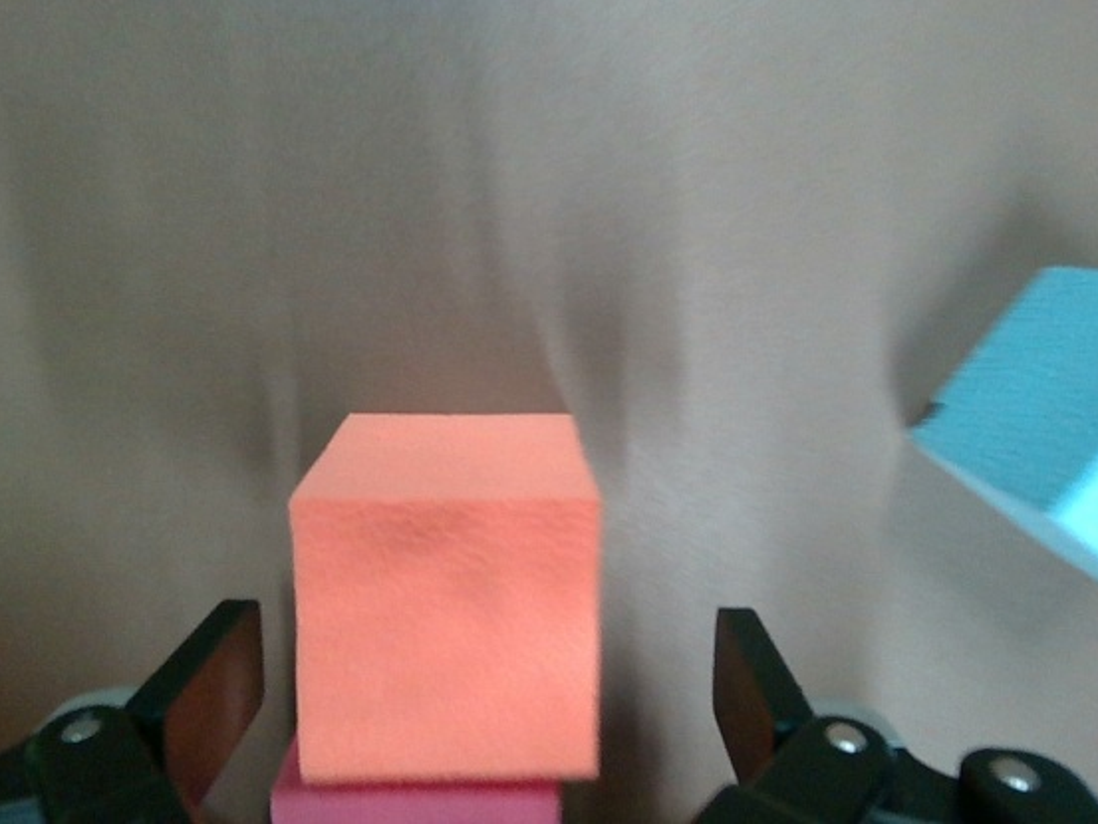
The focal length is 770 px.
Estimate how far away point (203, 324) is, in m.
0.197
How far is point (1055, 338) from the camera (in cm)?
18.7
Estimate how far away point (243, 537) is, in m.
0.207
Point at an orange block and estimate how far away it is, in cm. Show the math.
Location: (445, 531)
Edges: (296, 599), (596, 599)
Span in pixels = 596 − 296 = 300 px
Physical span ≈ 5.6 cm
Depth = focal length × physical span ÷ span in pixels = 770 × 5.6 ÷ 300 = 14.4 cm
